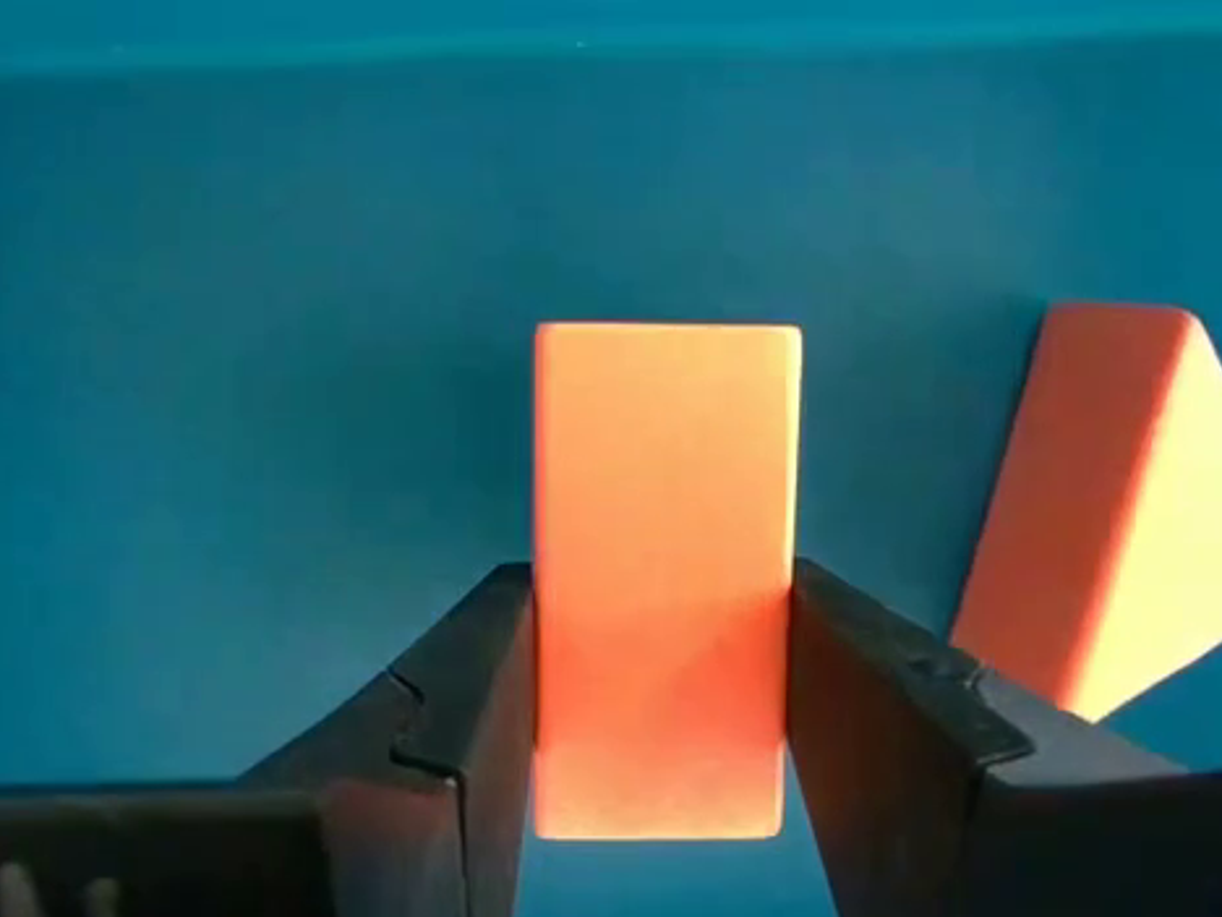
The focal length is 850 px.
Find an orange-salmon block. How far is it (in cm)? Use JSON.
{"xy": [664, 401], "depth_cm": 10.0}
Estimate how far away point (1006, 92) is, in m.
0.12
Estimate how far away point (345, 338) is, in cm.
13.0
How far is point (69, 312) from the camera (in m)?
0.13
